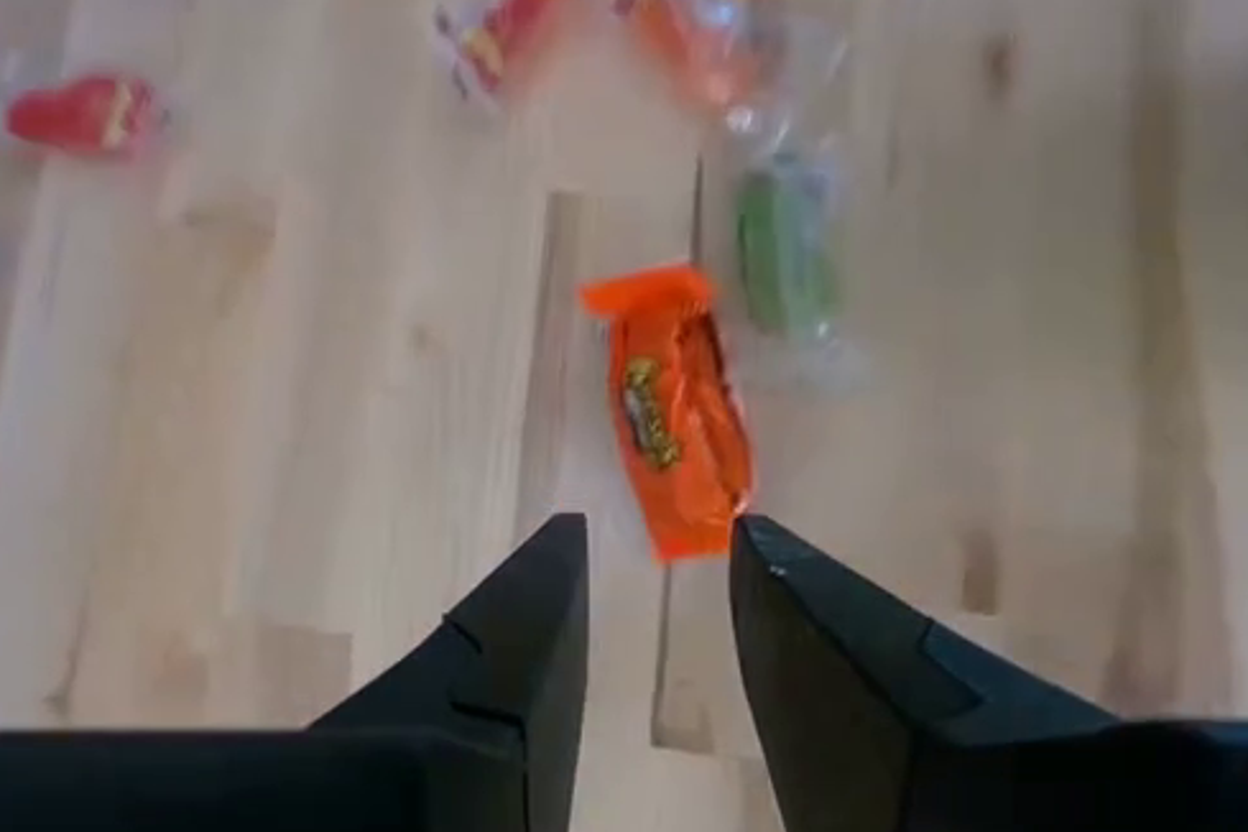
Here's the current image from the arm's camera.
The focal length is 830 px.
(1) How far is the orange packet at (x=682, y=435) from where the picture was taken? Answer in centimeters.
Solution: 21.5 cm
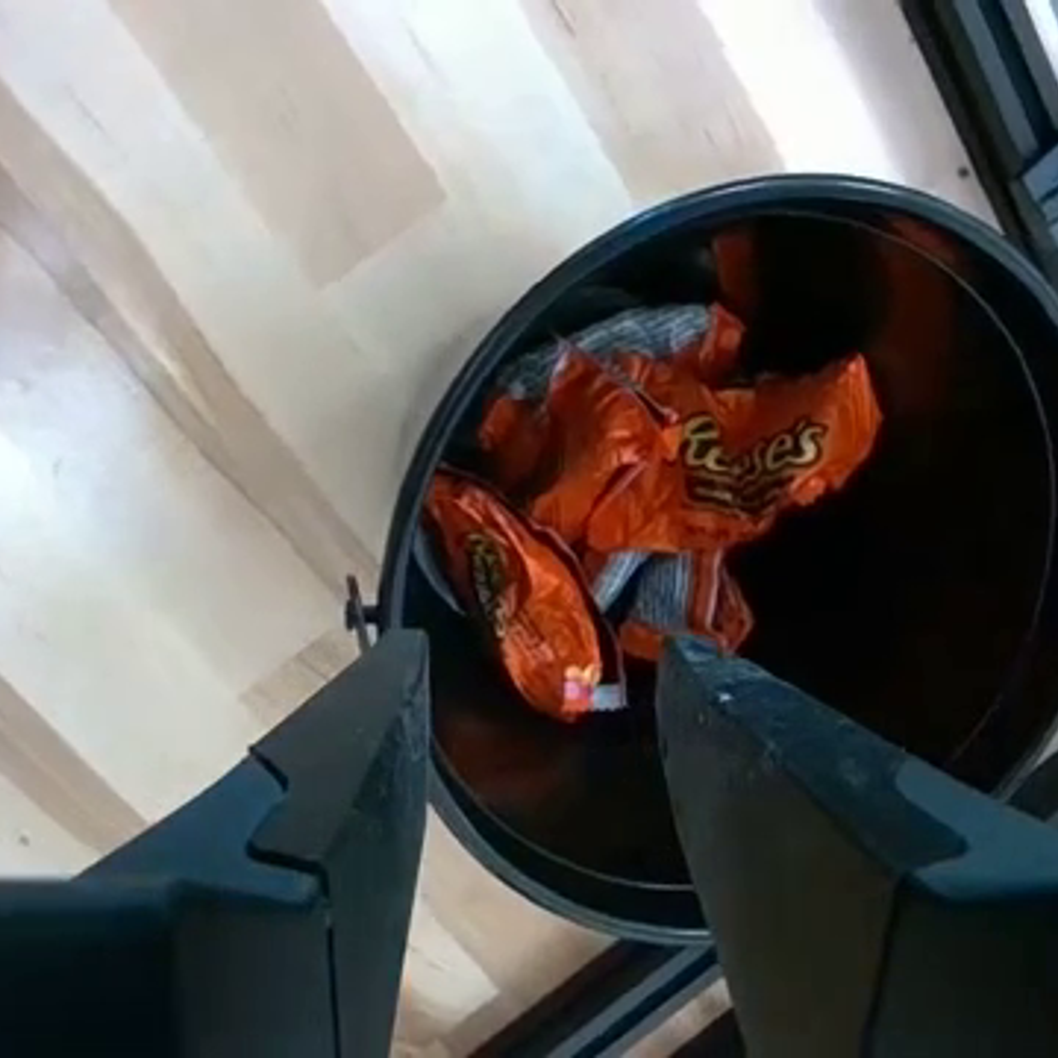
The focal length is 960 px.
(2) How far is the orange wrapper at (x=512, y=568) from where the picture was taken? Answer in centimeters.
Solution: 23.7 cm
